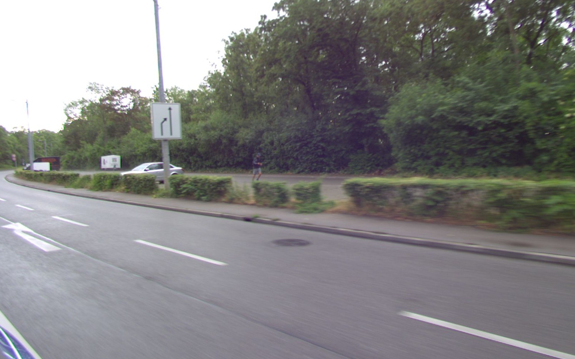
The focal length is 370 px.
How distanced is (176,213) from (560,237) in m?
10.5

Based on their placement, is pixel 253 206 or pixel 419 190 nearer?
pixel 419 190

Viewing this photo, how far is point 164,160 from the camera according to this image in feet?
183

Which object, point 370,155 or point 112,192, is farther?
point 370,155

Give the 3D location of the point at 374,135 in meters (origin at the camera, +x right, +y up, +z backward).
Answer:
(6.96, 3.35, -29.22)

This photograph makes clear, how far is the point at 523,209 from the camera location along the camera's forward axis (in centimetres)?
702

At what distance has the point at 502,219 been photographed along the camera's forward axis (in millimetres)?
7297

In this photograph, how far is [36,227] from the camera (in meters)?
10.0

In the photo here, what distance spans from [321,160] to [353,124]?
487 cm

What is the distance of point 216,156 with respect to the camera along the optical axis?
1770 inches

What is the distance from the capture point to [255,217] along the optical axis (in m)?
10.1

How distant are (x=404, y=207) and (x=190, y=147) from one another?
41.6 metres

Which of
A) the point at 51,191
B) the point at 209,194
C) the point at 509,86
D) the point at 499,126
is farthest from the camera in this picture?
the point at 51,191

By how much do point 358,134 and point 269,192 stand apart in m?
19.6

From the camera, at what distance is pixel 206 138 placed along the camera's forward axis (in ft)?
145

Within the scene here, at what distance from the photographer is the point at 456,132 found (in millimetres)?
19306

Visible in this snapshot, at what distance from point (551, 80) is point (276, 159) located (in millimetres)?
24149

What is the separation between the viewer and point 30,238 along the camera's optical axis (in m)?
8.35

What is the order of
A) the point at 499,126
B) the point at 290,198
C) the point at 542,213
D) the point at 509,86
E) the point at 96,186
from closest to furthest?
the point at 542,213, the point at 290,198, the point at 499,126, the point at 509,86, the point at 96,186

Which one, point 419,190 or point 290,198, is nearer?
point 419,190

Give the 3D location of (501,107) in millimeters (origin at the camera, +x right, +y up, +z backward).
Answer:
(10288, 3378, -17243)

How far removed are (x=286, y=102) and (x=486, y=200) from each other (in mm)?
35324

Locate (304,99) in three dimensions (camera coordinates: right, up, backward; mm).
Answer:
(1647, 7333, -34916)
